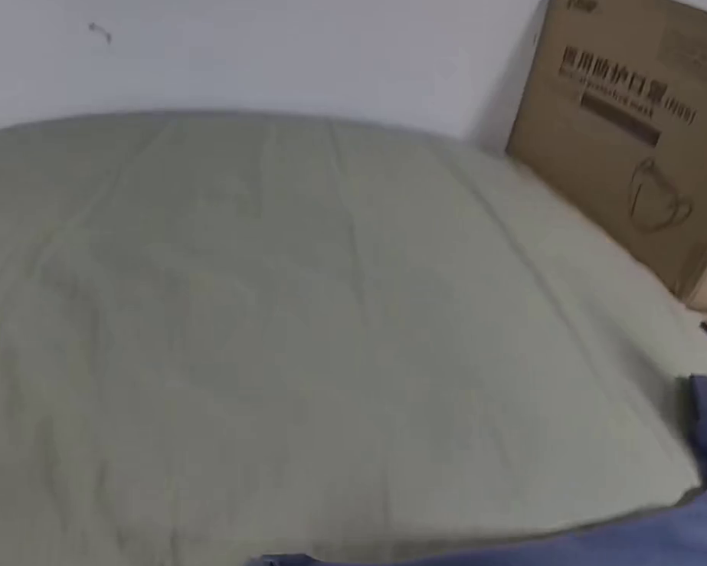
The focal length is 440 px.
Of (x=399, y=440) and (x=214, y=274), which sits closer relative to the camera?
(x=399, y=440)

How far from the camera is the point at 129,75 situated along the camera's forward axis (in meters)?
0.717

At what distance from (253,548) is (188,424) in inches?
3.13

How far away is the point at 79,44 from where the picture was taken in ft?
2.111

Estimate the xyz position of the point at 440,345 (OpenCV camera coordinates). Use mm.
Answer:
(66, 45, 326)

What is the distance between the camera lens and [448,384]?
0.964 ft

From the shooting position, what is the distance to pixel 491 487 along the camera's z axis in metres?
0.231

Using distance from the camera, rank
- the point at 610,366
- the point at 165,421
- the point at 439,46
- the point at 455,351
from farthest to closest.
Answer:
the point at 439,46 > the point at 610,366 > the point at 455,351 > the point at 165,421

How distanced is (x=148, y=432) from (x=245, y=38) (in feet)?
2.605

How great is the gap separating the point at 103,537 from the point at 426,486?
0.171 metres

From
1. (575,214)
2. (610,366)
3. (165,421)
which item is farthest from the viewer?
(575,214)

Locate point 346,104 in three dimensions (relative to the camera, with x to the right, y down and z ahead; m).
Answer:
(-0.002, -0.383, 0.901)

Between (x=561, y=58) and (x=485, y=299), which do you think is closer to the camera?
(x=485, y=299)

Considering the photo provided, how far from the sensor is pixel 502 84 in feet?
3.226

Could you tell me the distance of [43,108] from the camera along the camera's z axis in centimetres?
67.5

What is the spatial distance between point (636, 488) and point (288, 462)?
261mm

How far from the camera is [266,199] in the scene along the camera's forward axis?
467mm

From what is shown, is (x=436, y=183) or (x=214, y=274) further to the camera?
(x=436, y=183)

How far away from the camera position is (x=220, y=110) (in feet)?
2.605

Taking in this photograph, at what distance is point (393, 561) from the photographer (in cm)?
18.0

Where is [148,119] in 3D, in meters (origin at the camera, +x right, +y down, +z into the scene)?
(-0.340, -0.308, 0.693)

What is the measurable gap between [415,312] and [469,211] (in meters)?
0.284

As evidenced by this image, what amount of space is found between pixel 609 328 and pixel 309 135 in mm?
531
